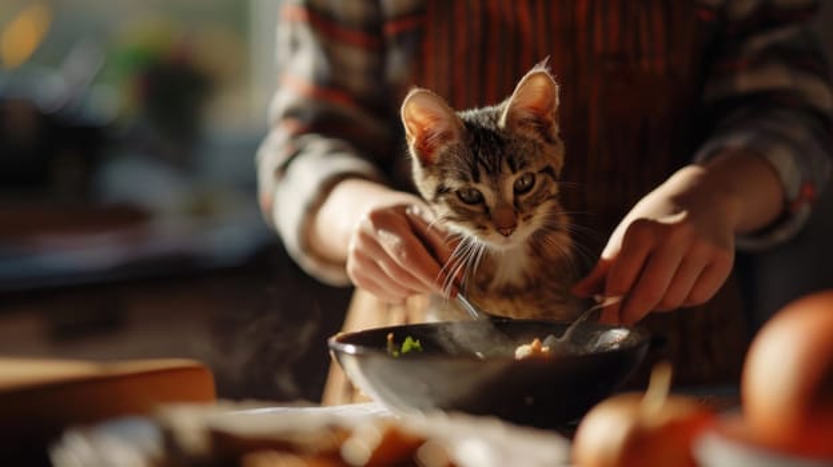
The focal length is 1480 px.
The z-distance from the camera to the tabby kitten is 1.39m.
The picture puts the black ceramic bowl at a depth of 1.06m.
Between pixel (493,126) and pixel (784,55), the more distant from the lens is pixel (784,55).
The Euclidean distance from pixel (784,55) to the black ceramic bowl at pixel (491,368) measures 0.70m.
